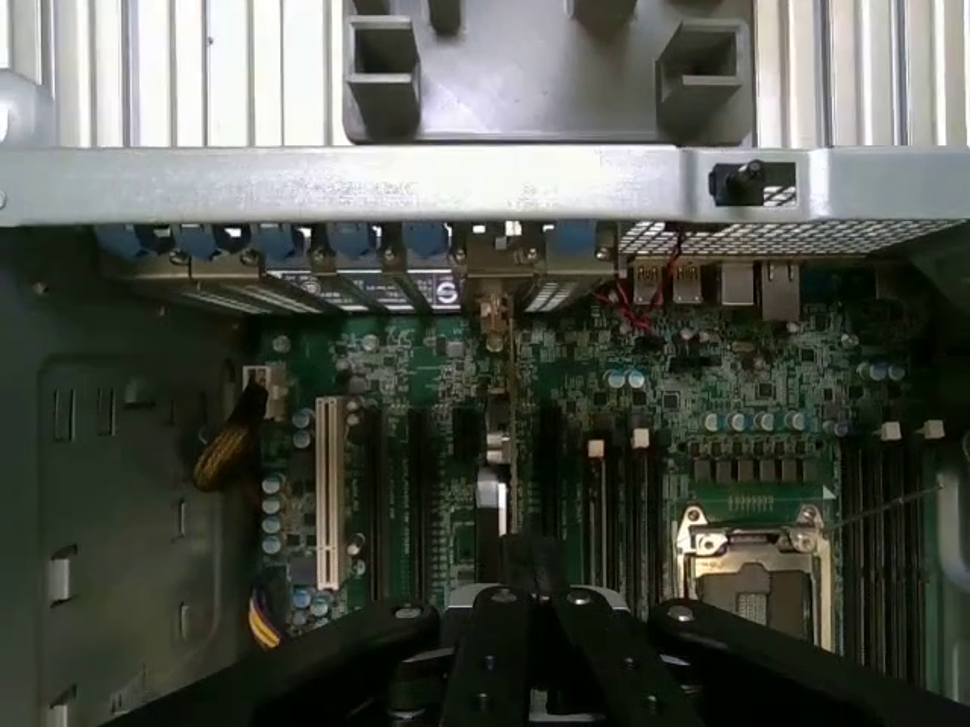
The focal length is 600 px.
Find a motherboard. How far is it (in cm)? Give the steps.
Position in the image: (694, 446)
Edge pixels: (263, 439), (917, 475)
Span in the image = sqrt((917 - 263)^2 + (475 - 439)^2) = 655 px
Physical span: about 30.8 cm
Depth = focal length * physical span / span in the image = 600 * 30.8 / 655 = 28.2 cm
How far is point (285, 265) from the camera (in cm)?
17.1
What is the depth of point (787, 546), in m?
0.279
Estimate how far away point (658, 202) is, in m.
0.131
